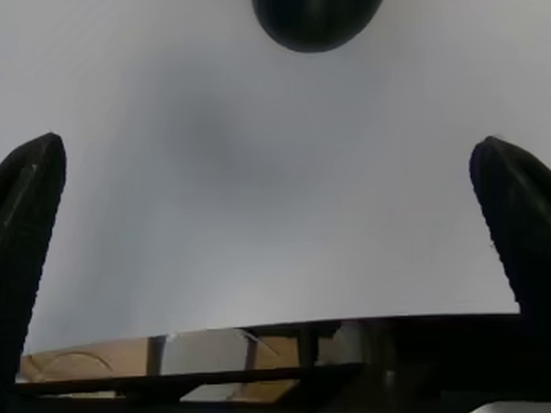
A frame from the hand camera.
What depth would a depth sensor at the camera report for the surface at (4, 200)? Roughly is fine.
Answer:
91 mm
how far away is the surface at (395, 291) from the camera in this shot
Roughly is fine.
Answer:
321 mm
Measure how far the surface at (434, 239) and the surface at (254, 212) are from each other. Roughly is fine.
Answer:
101 mm
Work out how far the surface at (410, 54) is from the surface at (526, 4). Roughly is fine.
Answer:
55 mm
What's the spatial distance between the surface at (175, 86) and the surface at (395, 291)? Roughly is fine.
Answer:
172 mm
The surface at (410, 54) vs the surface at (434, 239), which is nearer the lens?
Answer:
The surface at (410, 54)
